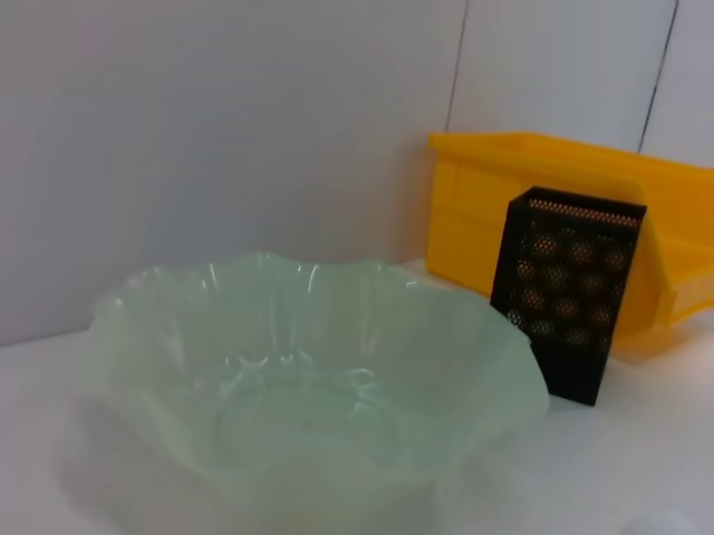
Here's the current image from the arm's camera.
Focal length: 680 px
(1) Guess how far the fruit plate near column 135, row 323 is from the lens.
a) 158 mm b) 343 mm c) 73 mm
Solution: b
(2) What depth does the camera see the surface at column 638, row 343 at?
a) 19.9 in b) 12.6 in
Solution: a
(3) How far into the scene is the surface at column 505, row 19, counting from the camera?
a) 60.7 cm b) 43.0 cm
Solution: a
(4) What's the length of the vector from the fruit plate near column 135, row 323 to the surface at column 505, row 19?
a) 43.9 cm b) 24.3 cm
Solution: a
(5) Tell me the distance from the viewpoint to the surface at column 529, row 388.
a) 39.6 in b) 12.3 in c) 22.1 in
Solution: b
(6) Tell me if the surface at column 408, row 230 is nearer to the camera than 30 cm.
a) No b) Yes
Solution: a
